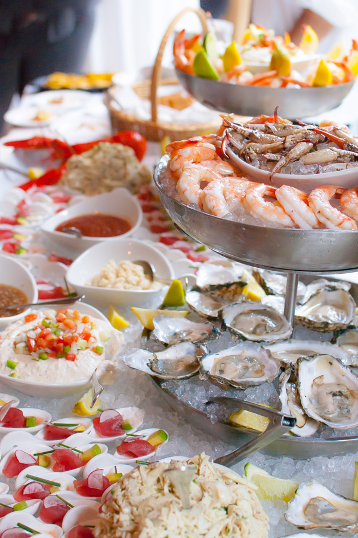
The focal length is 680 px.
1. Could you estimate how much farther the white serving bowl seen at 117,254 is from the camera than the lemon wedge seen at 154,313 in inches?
Roughly 7.1 inches
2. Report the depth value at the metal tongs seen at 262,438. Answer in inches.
Roughly 26.5 inches
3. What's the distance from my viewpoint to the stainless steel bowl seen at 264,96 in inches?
Roughly 39.5 inches
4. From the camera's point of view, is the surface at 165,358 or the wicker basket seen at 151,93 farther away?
The wicker basket seen at 151,93
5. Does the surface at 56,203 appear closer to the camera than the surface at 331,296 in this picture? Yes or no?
No
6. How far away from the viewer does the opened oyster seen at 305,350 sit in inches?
Roughly 31.3 inches
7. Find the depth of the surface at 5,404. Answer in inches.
Roughly 30.8 inches
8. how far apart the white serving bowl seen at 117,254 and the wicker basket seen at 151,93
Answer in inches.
Roughly 15.8 inches
